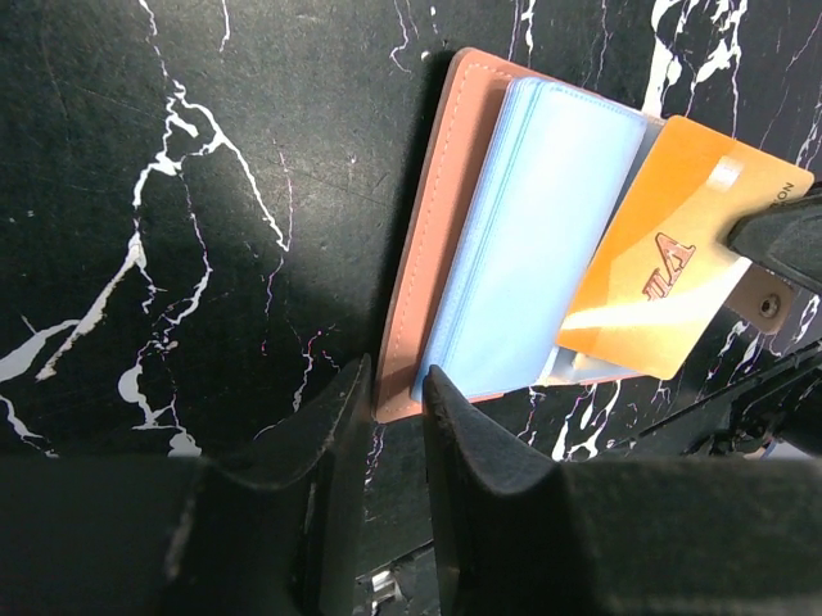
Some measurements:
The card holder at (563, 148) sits 135 mm from the camera.
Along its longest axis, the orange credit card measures 84 mm.
